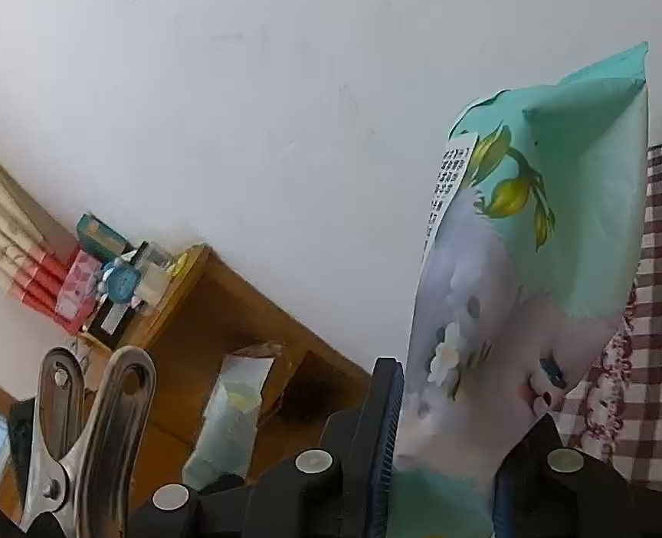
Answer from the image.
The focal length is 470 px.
As seen in the photo, which lies farther from the camera: the mint-green wipes packet at (519, 273) or the spot at (653, 180)?
[1] the spot at (653, 180)
[2] the mint-green wipes packet at (519, 273)
[1]
What's the straight distance from the mint-green wipes packet at (519, 273) over to the spot at (202, 203)?
[1] 1.632 m
[2] 0.851 m
[3] 0.444 m
[2]
I'd like to know which is nearer the camera: the spot at (545, 261) or the spot at (591, 32).
[1] the spot at (591, 32)
[2] the spot at (545, 261)
[2]
I'd like to know the distance between the spot at (96, 150) and the spot at (545, 261).
[1] 0.345 m
[2] 1.066 m
[3] 0.503 m
[4] 0.732 m
[2]
How far is the spot at (516, 338) from where the picture was taken?
[1] 0.288 m
[2] 0.082 m
[3] 0.540 m
[4] 0.153 m
[2]
Compute the depth of the spot at (96, 150) in camera coordinates.
[1] 1.504 m
[2] 2.398 m
[3] 0.943 m
[4] 0.591 m
[3]
does the spot at (447, 392) sit further than 0.04 m away from the lens
[1] No
[2] Yes
[2]
Guess how far the spot at (202, 203) is from the lens.
[1] 0.874 m
[2] 1.349 m
[1]
